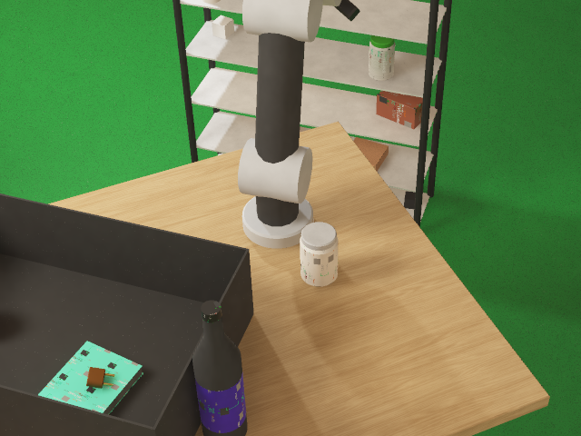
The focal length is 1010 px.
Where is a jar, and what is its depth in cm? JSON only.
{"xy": [319, 253], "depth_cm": 187.3}
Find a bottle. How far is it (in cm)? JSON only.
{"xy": [219, 378], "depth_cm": 155.4}
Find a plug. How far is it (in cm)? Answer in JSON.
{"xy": [97, 378], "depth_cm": 173.6}
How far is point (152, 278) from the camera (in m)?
1.914
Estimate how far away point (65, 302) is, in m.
1.921
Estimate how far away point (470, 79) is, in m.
3.744
